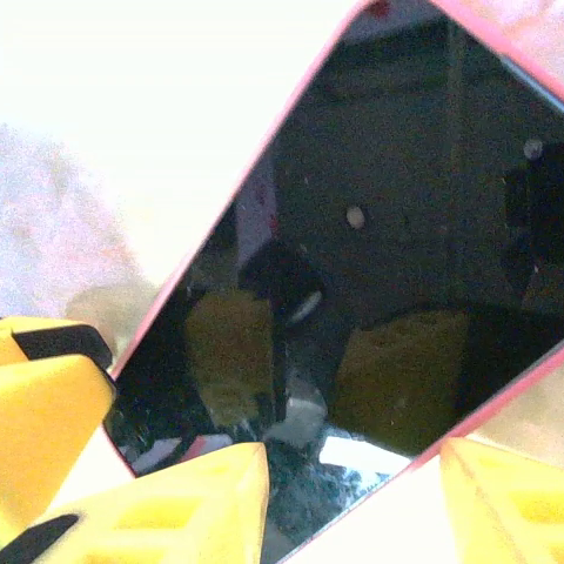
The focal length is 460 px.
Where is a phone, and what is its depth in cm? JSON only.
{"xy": [442, 223], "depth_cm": 9.4}
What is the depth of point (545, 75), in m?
0.085
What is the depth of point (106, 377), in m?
0.117
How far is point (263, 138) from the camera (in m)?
0.111
